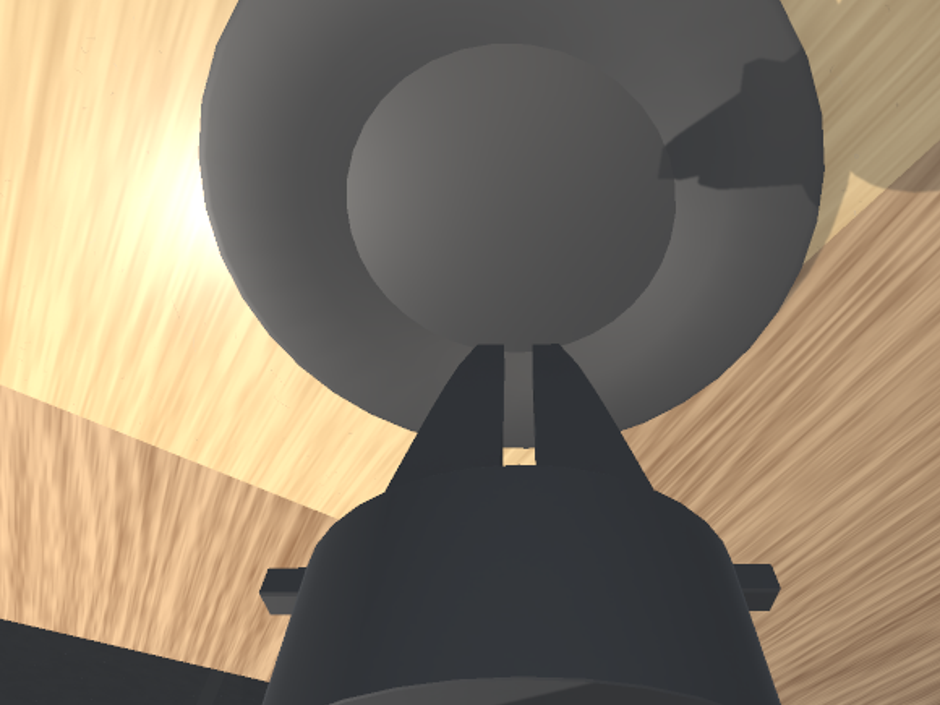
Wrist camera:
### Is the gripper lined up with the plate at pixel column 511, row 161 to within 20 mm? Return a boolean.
false

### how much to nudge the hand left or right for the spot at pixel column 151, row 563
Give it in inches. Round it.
I'd say 10 in left.

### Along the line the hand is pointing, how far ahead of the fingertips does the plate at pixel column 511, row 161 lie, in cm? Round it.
8 cm more.

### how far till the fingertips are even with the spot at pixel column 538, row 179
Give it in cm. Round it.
The spot at pixel column 538, row 179 is 8 cm ahead.

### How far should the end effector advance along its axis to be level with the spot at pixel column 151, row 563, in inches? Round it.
3 in forward.

